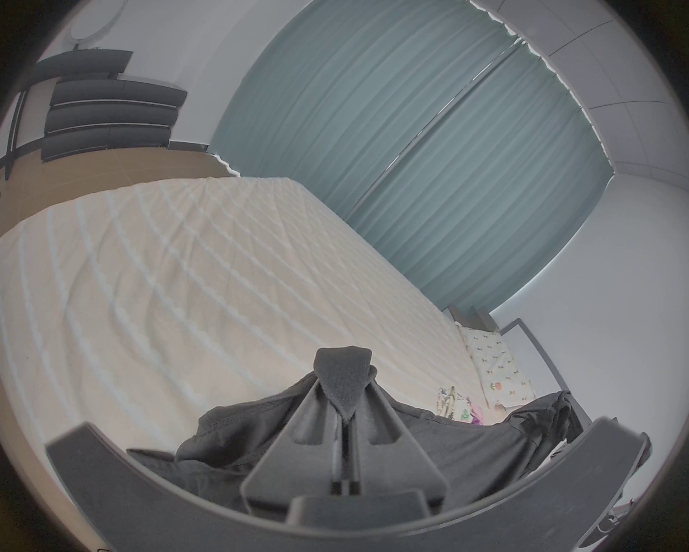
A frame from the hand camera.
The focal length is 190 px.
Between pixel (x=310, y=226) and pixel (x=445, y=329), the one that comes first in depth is pixel (x=310, y=226).
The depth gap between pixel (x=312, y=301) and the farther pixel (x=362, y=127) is 71.2 cm.
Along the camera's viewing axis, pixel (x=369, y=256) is 103.9 cm out.
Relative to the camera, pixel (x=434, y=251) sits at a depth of 145.9 cm.
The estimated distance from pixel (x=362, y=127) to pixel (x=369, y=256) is 103.9 cm.
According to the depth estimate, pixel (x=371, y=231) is 150.7 cm from the camera.
